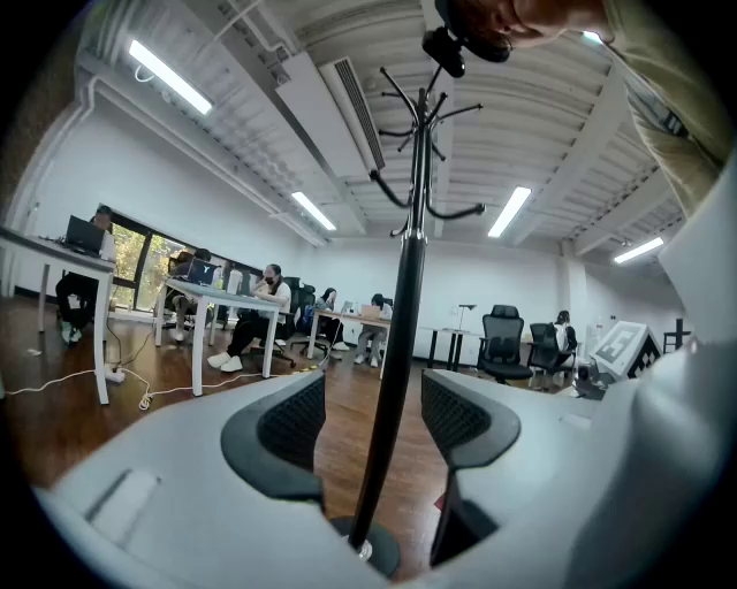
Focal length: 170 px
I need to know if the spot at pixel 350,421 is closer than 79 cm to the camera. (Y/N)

N

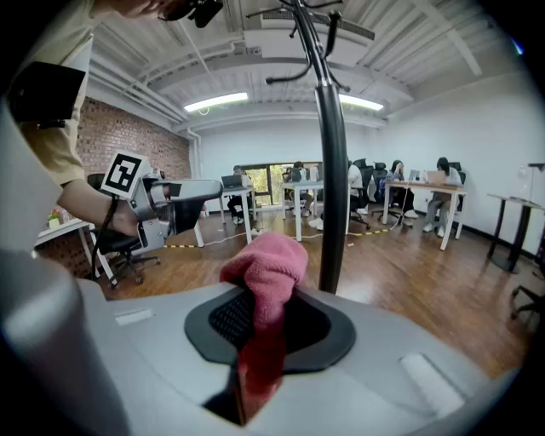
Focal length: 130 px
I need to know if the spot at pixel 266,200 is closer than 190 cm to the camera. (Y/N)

N

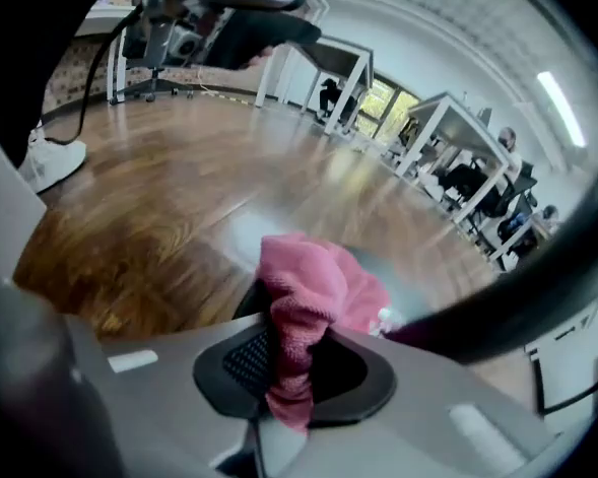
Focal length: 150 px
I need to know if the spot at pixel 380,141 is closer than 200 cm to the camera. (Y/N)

N

